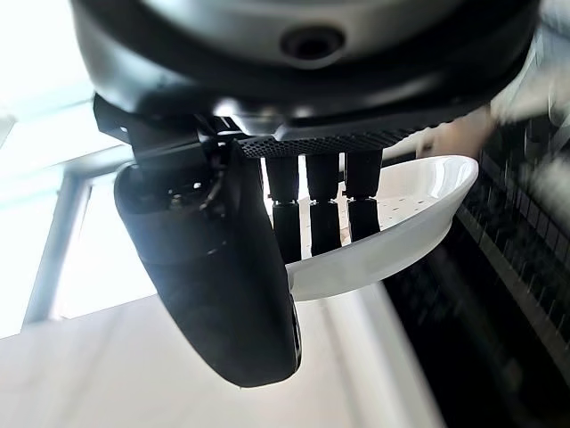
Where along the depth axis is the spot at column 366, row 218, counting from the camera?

5.3 in.

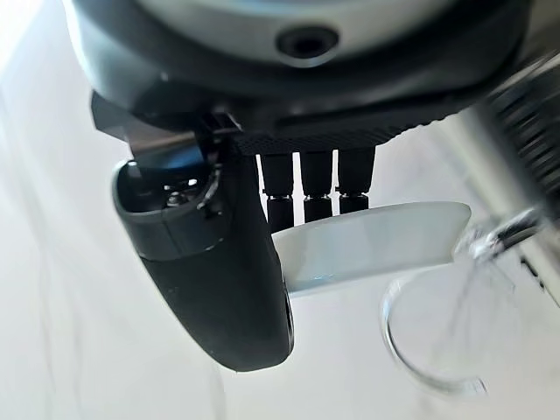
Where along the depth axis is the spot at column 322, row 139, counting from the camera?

3.4 in.

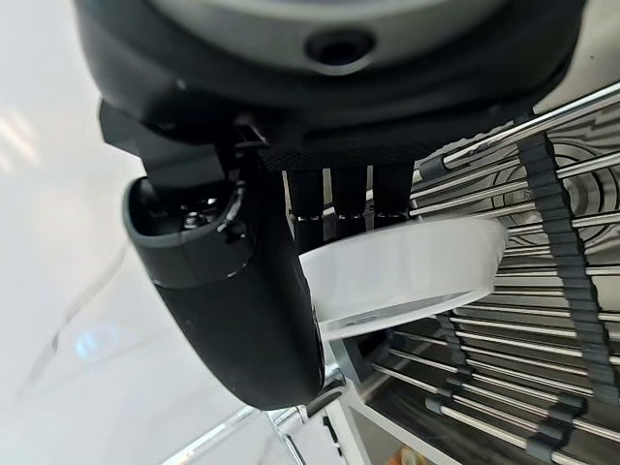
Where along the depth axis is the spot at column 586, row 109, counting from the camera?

5.4 in.

